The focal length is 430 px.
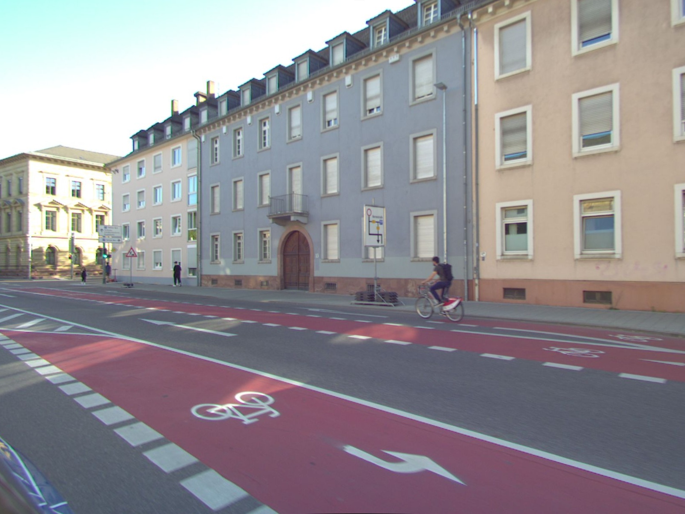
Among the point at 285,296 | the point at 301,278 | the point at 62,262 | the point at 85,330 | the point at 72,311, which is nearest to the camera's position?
the point at 85,330

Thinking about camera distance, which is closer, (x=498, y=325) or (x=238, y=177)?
(x=498, y=325)

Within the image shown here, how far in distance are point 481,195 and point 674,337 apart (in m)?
9.16

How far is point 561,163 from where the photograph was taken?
14537 mm

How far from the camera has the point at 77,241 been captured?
63617 millimetres

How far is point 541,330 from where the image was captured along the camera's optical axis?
380 inches

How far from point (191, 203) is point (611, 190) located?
2875 centimetres

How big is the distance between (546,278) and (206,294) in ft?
59.5

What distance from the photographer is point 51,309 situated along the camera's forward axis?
50.7 feet

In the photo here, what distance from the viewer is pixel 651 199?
41.6ft

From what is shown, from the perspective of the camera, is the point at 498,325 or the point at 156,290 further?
the point at 156,290

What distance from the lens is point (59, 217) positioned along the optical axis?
6207 cm

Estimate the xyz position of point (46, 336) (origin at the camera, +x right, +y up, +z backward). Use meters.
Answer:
(-6.09, -1.59, -9.12)

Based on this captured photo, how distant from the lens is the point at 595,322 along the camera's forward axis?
10.6 meters

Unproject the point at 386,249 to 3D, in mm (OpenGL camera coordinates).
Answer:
(2062, 315, -19834)

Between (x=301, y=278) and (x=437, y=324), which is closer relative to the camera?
(x=437, y=324)

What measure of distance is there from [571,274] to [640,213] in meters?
2.76

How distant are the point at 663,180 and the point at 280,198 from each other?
18.5 meters

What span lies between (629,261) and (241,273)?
21.8 metres

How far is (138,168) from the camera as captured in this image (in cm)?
3947

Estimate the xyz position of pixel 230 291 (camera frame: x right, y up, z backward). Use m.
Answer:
(-7.01, -2.06, -27.13)

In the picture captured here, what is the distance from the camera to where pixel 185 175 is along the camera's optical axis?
110 feet

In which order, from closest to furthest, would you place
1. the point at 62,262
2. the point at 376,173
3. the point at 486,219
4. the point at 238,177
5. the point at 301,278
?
the point at 486,219 → the point at 376,173 → the point at 301,278 → the point at 238,177 → the point at 62,262
